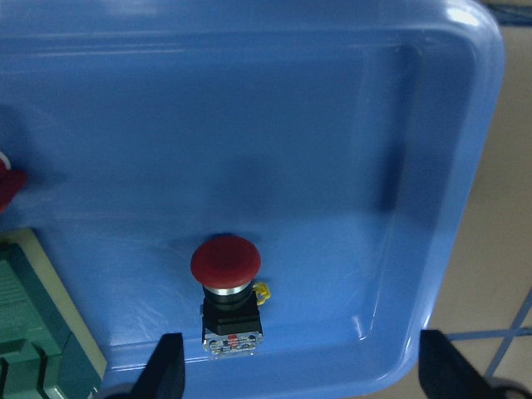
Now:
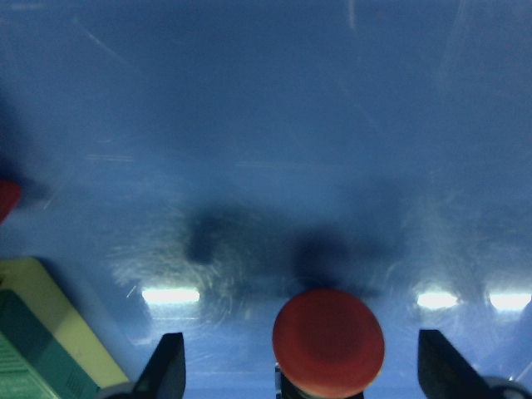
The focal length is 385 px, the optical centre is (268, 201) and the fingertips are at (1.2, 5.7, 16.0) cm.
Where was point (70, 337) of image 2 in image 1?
[51, 287]
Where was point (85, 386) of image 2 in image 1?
[61, 326]
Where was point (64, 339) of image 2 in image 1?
[47, 286]
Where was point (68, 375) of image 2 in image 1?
[50, 313]
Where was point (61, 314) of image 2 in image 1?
[45, 269]
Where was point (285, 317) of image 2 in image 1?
[198, 252]
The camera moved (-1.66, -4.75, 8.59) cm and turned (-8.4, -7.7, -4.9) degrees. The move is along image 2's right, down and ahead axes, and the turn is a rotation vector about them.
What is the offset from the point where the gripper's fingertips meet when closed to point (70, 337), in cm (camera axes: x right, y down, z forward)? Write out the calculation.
Same point in image 1: (51, 287)
Lens distortion: small
Corrected for the turn = (51, 287) rotated by (8.4, 7.7, 4.9) degrees = (114, 211)
Disparity in y = 211 - 337 = -126 px
Pixels from centre = 211 - 201 = 10 px
Depth = (focal length × move down - pixels from centre × move ahead) / disparity = (385 × (-4.75) - 10 × 8.59) / (-126) = (-1828.75 - 85.9) / (-126) = -1914.65 / (-126) = 15.2 cm
Right of the camera = (x - centre x) × depth / focal length = (70 - 268) × 15.2 / 385 = -7.8 cm
Down from the camera = (y - centre y) × depth / focal length = (337 - 201) × 15.2 / 385 = 5.4 cm
Offset = (right, down, depth) - fingertips = (-7.8, 5.4, 15.2) - (1.2, 5.7, 16.0) = (-9.0, -0.3, -0.8) cm
Between the fingers? no
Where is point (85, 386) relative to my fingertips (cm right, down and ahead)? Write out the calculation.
Same point in image 1: (61, 326)
Lens distortion: small
Corrected for the turn = (61, 326) rotated by (8.4, 7.7, 4.9) degrees = (122, 246)
Disparity in y = 246 - 386 = -140 px
Pixels from centre = 246 - 201 = 45 px
Depth = (focal length × move down - pixels from centre × move ahead) / disparity = (385 × (-4.75) - 45 × 8.59) / (-140) = (-1828.75 - 386.55) / (-140) = -2215.3 / (-140) = 15.8 cm
Right of the camera = (x - centre x) × depth / focal length = (85 - 268) × 15.8 / 385 = -7.5 cm
Down from the camera = (y - centre y) × depth / focal length = (386 - 201) × 15.8 / 385 = 7.6 cm
Offset = (right, down, depth) - fingertips = (-7.5, 7.6, 15.8) - (1.2, 5.7, 16.0) = (-8.7, 1.9, -0.2) cm
Between the fingers? no
